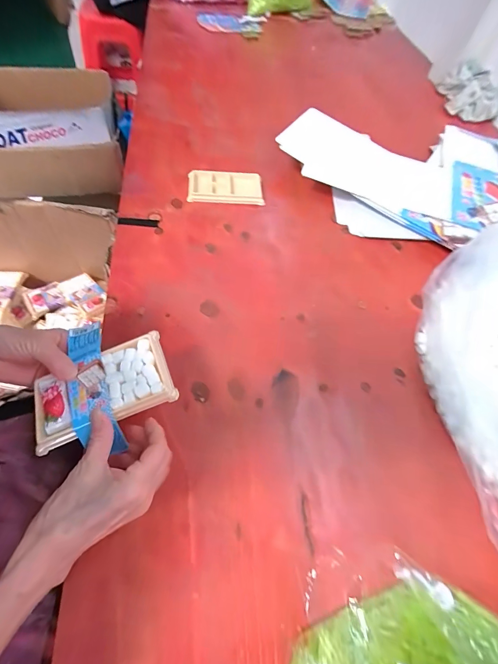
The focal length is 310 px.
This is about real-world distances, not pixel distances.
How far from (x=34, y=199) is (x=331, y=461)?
0.701m

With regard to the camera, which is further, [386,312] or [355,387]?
[386,312]

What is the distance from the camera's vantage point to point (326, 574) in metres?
0.307

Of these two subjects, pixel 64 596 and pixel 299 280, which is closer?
pixel 64 596

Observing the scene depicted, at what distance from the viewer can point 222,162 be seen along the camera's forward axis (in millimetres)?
620

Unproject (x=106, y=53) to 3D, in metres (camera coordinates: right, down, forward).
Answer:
(-0.814, -1.585, 1.689)

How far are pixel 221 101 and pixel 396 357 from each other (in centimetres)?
74.3

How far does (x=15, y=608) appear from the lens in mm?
216

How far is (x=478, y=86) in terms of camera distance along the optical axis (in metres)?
0.824

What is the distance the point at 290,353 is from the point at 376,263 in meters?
0.239

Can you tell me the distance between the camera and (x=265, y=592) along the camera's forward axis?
0.976ft

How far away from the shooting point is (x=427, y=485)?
14.35 inches

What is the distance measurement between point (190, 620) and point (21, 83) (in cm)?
184.4

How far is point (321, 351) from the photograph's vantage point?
43.7 centimetres

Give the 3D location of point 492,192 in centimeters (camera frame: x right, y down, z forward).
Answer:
(45.9, -26.7, 61.7)

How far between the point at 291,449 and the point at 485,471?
21.3 cm

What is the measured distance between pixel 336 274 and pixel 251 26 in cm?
114.1

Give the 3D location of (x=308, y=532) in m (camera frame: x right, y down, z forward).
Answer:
(0.059, 0.202, 0.325)

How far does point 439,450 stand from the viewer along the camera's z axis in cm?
39.1

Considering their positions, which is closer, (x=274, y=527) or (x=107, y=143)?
(x=274, y=527)

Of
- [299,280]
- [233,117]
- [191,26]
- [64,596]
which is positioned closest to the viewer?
[64,596]

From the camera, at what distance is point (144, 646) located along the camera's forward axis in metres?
0.262

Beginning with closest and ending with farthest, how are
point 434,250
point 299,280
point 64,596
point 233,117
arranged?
point 64,596, point 299,280, point 434,250, point 233,117
